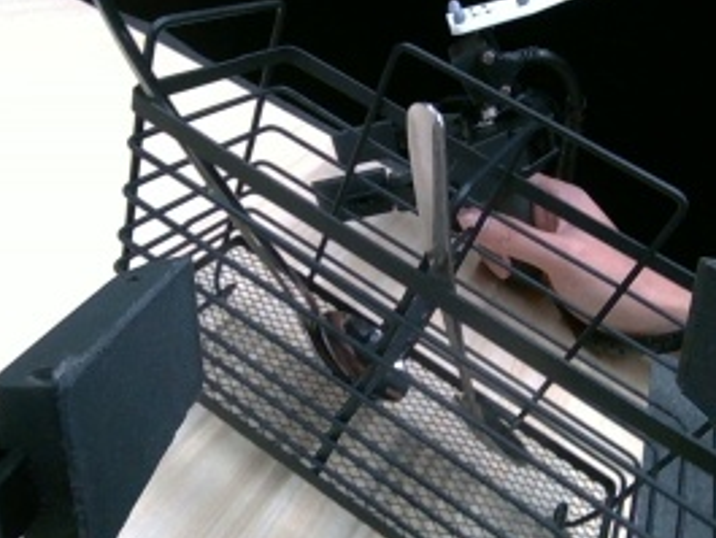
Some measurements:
Which object lies further away from the lens, the point at [274, 517] or the point at [233, 28]?

point at [233, 28]

the depth at the silver spoon at [430, 187]? (in millimetres) A rough figure will do.

115

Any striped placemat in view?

Nope.

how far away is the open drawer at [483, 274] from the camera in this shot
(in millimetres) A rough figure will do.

Open drawer not visible.

